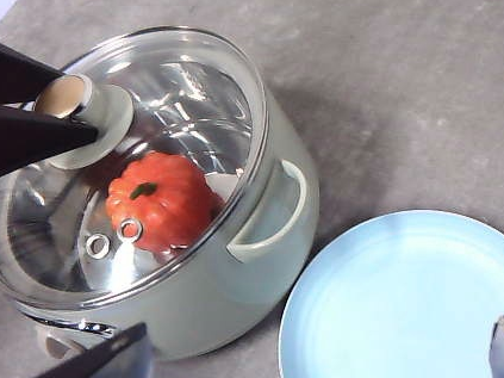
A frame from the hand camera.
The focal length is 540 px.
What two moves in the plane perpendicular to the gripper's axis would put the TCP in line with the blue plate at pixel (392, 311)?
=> right: 5.5 cm / down: 13.3 cm
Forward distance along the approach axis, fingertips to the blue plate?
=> 24.7 cm
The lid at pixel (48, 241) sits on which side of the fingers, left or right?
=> left
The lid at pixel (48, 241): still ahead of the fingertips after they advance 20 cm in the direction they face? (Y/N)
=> Y
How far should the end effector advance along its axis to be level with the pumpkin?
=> 26.8 cm
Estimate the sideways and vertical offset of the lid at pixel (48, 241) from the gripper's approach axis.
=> left: 21.5 cm / down: 8.8 cm
